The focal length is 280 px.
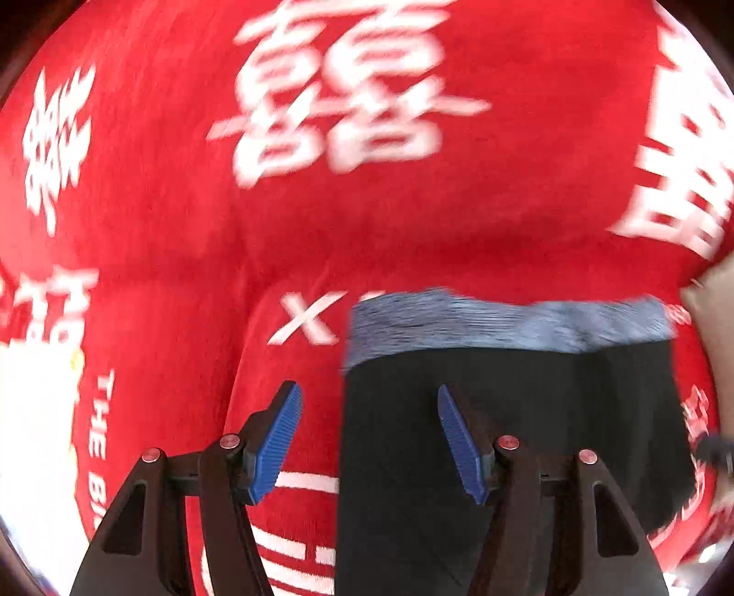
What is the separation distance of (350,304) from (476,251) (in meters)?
0.131

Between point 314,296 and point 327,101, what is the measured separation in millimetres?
168

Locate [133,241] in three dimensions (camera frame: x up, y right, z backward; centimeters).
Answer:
(7.9, -26.6, -23.2)

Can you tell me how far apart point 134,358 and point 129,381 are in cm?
2.7

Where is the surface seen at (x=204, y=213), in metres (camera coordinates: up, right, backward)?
(0.089, -0.147, -0.214)

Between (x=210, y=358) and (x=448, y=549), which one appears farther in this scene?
(x=210, y=358)

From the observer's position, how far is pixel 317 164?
0.184 metres

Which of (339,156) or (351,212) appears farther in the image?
(351,212)

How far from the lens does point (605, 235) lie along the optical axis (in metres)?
0.220

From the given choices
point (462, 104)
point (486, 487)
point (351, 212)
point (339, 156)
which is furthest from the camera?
point (351, 212)

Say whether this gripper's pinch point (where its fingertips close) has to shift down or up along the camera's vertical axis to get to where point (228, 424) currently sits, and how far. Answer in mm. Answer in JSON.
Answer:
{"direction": "down", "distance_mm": 66}

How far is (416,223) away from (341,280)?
85 mm

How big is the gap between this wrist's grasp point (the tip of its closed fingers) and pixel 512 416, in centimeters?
8.0

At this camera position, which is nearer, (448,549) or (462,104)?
(448,549)

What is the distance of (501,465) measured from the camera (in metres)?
0.069

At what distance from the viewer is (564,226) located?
0.719ft

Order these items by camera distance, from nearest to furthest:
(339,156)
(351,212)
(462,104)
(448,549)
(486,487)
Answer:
(486,487) → (448,549) → (462,104) → (339,156) → (351,212)

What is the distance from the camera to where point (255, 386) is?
231mm

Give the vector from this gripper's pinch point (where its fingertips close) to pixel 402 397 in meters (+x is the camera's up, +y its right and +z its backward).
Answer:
(-0.010, 0.018, -0.013)

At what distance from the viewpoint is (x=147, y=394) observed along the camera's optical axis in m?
0.213

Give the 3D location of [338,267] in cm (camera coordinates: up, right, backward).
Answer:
(4.3, -2.8, -26.6)

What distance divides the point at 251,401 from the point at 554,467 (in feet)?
0.749

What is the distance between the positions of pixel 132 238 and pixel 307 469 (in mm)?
297

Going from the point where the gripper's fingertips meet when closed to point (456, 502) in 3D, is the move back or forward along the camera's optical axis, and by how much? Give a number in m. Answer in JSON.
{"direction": "back", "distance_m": 0.024}

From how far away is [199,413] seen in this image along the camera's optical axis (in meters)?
0.218

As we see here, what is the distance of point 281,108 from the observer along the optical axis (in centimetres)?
15.1

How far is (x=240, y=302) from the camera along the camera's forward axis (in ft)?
0.901
